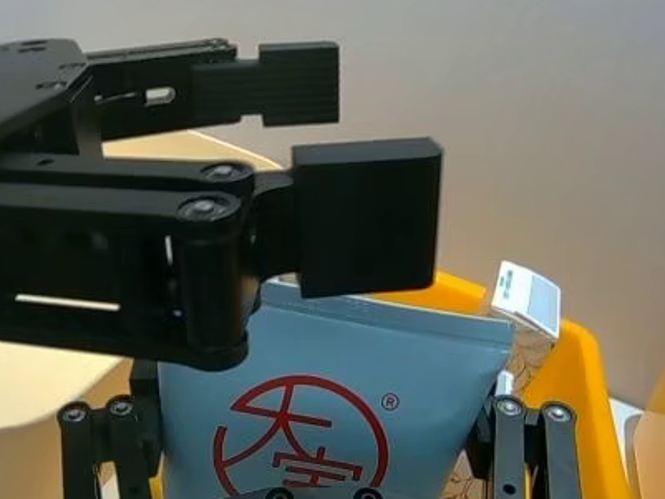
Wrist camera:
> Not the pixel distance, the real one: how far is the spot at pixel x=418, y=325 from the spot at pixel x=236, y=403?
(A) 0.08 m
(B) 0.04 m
B
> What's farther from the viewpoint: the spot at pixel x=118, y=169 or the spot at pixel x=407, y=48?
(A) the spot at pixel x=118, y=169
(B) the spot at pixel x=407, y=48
B
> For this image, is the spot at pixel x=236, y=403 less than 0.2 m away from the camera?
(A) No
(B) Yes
B
